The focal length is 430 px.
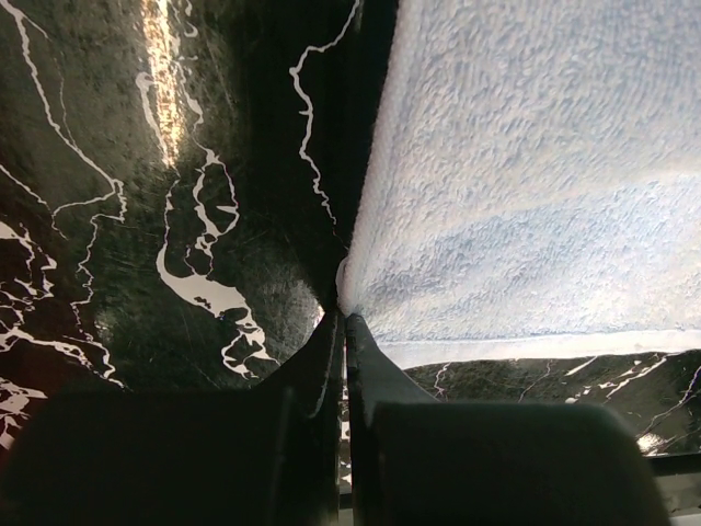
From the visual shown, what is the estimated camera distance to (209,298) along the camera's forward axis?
0.459 feet

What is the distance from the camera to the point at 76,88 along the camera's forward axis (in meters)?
0.091

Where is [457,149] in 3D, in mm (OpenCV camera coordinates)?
(29, -33, 119)

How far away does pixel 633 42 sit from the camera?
0.102 m

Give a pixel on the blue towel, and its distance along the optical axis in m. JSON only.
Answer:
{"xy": [526, 164], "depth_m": 0.126}

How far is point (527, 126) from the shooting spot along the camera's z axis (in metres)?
0.117

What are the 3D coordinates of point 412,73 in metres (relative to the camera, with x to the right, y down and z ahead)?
(0.014, -0.046, 0.101)

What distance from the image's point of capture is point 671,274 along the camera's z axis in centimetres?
16.8

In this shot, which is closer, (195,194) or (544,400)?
(195,194)

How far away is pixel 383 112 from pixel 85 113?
69mm

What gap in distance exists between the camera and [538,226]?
0.144 m

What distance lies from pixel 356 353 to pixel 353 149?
2.04 inches

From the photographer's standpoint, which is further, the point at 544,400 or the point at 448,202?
the point at 544,400

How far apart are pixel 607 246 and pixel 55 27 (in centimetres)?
17.2

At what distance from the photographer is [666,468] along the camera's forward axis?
34.5 centimetres

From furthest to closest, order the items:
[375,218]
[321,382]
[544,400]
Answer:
1. [544,400]
2. [375,218]
3. [321,382]

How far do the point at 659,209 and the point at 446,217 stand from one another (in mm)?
77

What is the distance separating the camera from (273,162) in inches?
4.33
